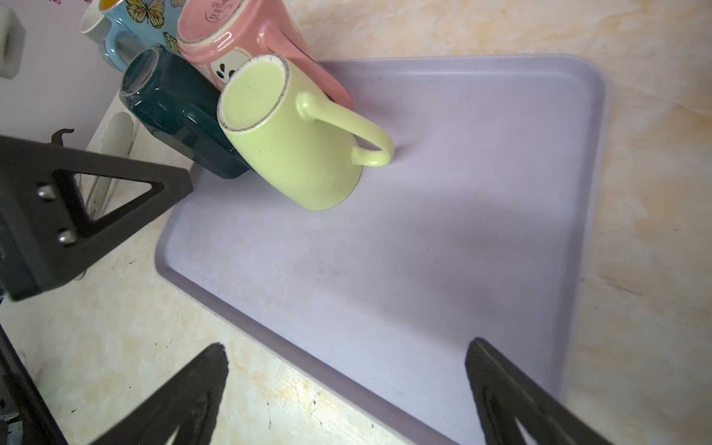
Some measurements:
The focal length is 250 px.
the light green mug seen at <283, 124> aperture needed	7.1cm
